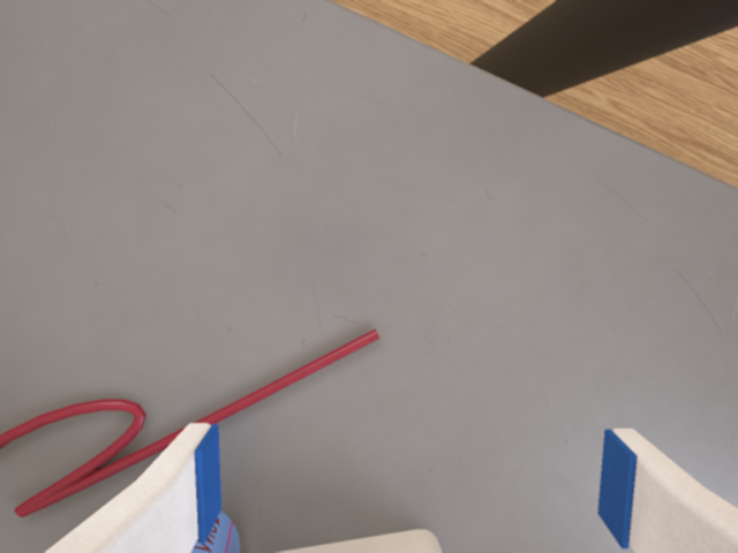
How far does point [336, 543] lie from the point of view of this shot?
10.9 in
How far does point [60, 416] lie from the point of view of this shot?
9.6 in
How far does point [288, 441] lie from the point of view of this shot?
10.5 in
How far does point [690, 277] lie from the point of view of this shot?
11.0 in
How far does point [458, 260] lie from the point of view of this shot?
10.3 in
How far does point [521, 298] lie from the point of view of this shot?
10.6 in
